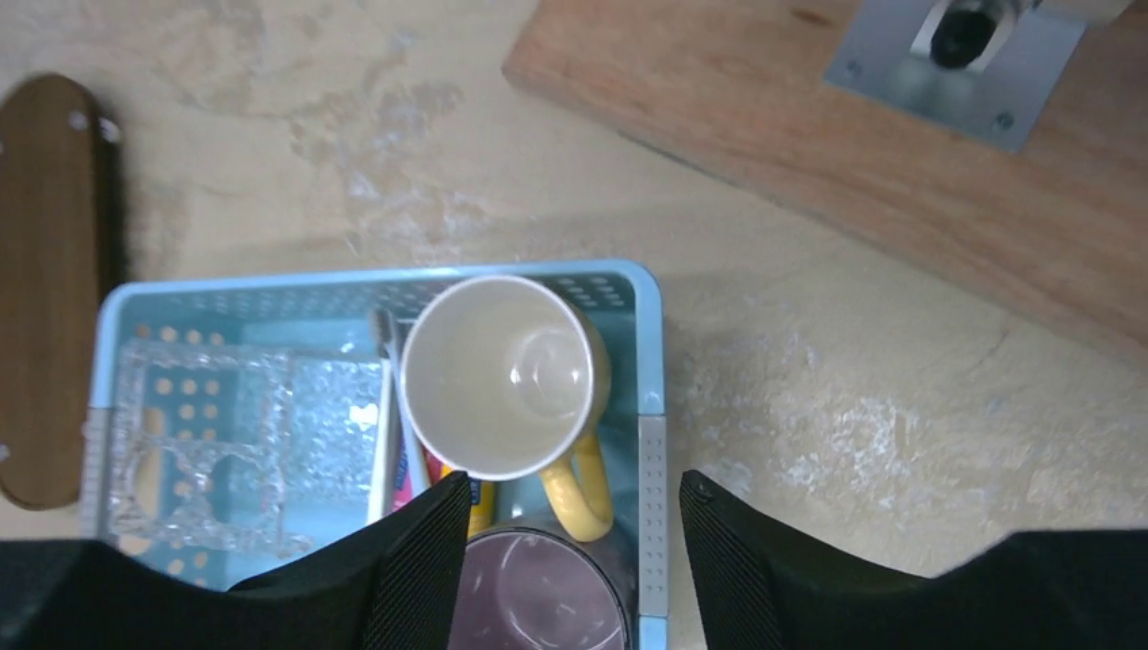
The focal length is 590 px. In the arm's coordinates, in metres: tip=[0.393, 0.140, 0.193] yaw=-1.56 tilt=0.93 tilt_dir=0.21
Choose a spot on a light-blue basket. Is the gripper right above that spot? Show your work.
Light-blue basket: at (301, 312)
Where the gripper would land: (636, 459)
Offset right in the picture ~ -0.207 m
Offset up in the picture ~ 0.081 m
Picture right, in the arm's axes = (cos(yaw), sin(yaw)) = (cos(-1.56), sin(-1.56)) = (0.011, -1.000)
Picture up, in the arm's axes = (-sin(yaw), cos(yaw)) = (1.000, 0.011)
Move = offset right * picture right + offset up * picture up = -0.207 * (0.011, -1.000) + 0.081 * (1.000, 0.011) = (0.079, 0.208) m
Target = tip + move = (0.393, 0.140) + (0.079, 0.208) = (0.472, 0.348) m
Length of the move = sqrt(0.079**2 + 0.208**2) = 0.222 m
Lined up (within 0.02 m)? 0.222 >= 0.02, so no
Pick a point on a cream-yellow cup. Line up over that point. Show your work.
Cream-yellow cup: at (504, 379)
Where the gripper would land: (636, 459)
Offset right in the picture ~ -0.083 m
Offset up in the picture ~ 0.039 m
Picture right, in the arm's axes = (cos(yaw), sin(yaw)) = (cos(-1.56), sin(-1.56)) = (0.011, -1.000)
Picture up, in the arm's axes = (-sin(yaw), cos(yaw)) = (1.000, 0.011)
Move = offset right * picture right + offset up * picture up = -0.083 * (0.011, -1.000) + 0.039 * (1.000, 0.011) = (0.038, 0.083) m
Target = tip + move = (0.393, 0.140) + (0.038, 0.083) = (0.431, 0.223) m
Length of the move = sqrt(0.038**2 + 0.083**2) = 0.091 m
Lined up before moving (within 0.02 m)? 0.091 >= 0.02, so no
